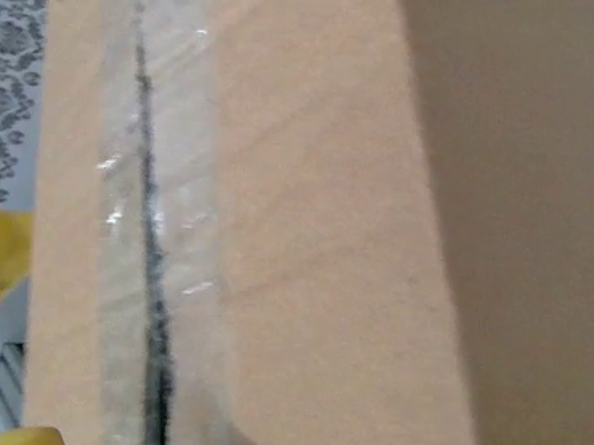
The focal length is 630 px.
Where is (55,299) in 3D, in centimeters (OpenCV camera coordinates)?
(-6.3, 2.0, 17.3)

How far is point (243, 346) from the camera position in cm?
10.9

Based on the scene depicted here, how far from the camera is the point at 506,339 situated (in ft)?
0.28

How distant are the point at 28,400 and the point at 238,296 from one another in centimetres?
9.5

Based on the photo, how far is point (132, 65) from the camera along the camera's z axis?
0.520 feet

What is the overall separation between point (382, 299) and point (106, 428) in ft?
0.27

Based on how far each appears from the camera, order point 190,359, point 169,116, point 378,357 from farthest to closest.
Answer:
point 169,116
point 190,359
point 378,357

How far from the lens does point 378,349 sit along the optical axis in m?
0.09

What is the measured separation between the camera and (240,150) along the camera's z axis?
0.389ft

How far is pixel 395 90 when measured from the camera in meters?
0.09

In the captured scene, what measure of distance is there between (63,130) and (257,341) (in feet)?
0.36

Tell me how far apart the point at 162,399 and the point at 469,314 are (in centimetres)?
6.9

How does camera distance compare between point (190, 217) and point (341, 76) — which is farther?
point (190, 217)

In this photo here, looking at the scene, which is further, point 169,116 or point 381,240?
point 169,116

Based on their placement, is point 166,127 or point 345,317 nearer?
point 345,317

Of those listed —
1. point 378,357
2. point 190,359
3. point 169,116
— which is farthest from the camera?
point 169,116

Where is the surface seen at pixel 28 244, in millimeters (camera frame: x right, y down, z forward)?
(-85, 7, 213)

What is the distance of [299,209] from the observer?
4.07 inches

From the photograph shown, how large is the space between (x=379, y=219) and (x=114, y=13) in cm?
11.4

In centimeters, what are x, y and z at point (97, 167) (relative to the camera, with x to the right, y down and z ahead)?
(-5.0, -1.4, 16.6)

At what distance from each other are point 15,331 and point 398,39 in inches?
27.71

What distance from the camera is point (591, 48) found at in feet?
0.55

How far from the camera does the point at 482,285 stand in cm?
8.6
